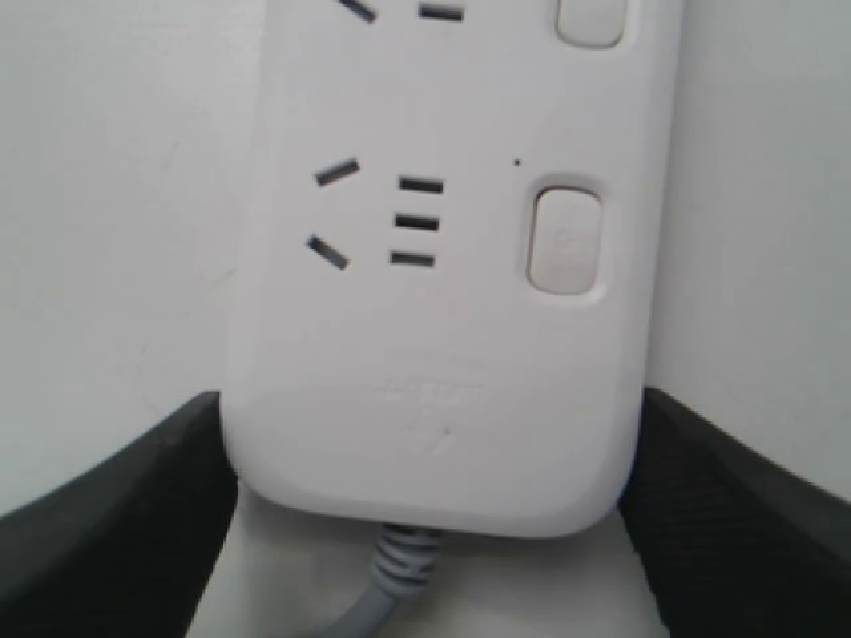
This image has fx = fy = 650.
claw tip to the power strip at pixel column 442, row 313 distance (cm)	3
